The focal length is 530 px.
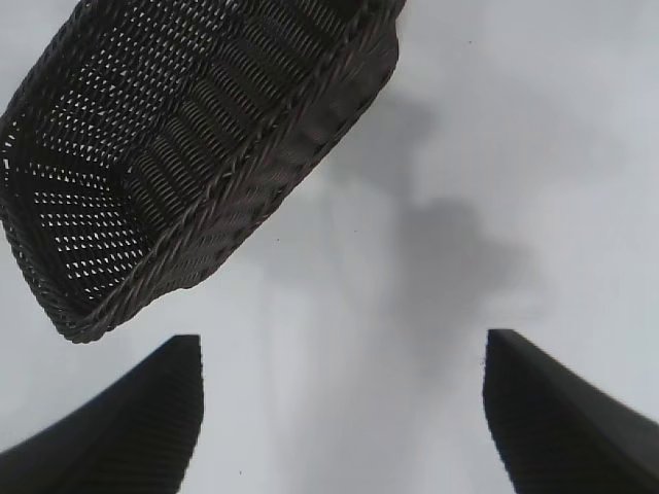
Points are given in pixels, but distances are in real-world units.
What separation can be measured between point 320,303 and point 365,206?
0.217 ft

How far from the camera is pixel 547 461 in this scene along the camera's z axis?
0.301 feet

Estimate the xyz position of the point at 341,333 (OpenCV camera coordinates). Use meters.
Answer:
(0.005, 0.059, 0.316)

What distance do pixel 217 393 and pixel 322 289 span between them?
0.097 meters

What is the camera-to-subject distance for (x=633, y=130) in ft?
0.908

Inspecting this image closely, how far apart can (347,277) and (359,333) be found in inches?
1.38

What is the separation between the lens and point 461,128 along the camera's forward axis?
1.036 ft

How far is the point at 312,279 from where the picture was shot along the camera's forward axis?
1.090 feet

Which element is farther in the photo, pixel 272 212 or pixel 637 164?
pixel 272 212

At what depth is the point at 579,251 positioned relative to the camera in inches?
10.78

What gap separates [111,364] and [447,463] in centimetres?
24.3

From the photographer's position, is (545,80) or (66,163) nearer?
(545,80)

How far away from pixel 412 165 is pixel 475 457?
167 mm

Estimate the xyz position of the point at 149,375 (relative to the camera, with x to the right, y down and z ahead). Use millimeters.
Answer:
(-33, 26, 97)

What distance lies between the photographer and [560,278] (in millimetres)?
274

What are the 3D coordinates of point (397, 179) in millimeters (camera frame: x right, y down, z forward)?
(40, -35, 325)

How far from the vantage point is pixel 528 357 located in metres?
0.102

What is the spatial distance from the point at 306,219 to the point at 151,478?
0.257 metres

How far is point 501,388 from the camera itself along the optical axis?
0.363 ft

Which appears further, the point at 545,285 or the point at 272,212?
the point at 272,212

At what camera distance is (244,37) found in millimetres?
387
